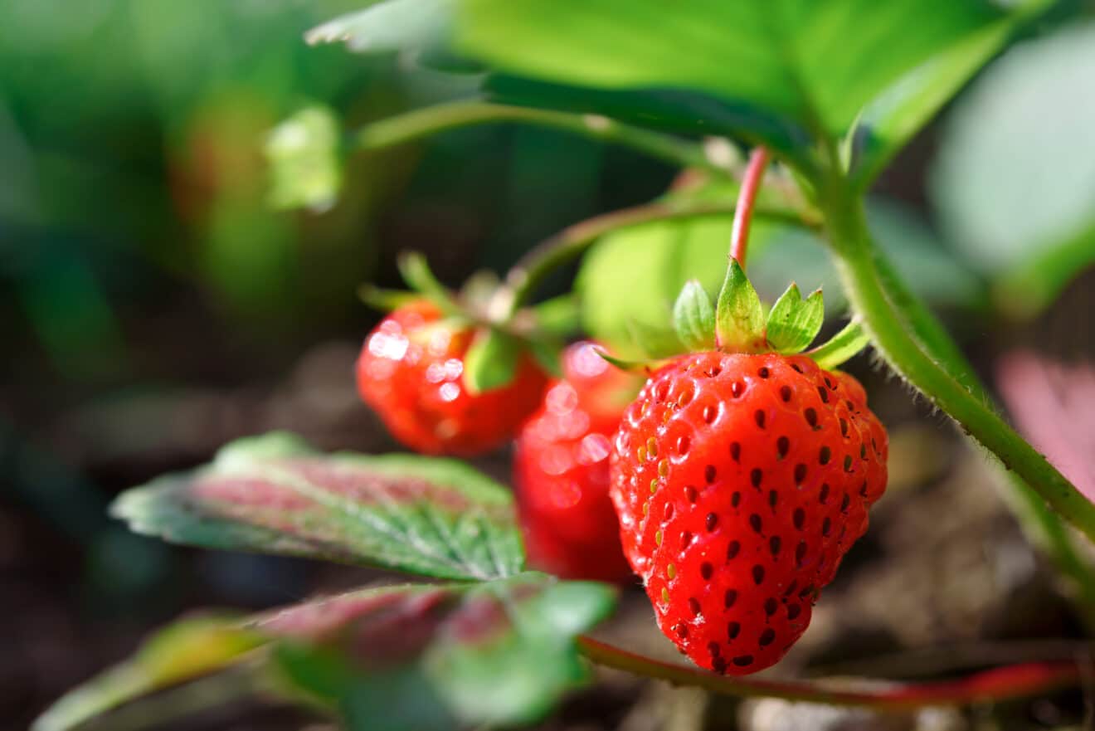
Q1. which one closer to camera, the strawberry seen at (745, 475) or the green leaf seen at (335, 509)?
A1. the strawberry

Q2. How wide does the hand have to open to take the strawberry stem seen at (849, 694)?
A2. around 0.2 centimetres

Q3. Give me a length estimate for the strawberry seen at (745, 475).
A3. around 3.8 centimetres

Q4. What would you say the width of the strawberry seen at (745, 475) is?
A4. around 2.5 centimetres

Q5. How far apart, point to point, are the strawberry stem seen at (849, 694) and the green leaf seen at (335, 509)?
A5. around 6.2 centimetres

Q6. Tell me the distance from the camera to the strawberry stem seen at (849, 694).
A6. around 20.4 centimetres

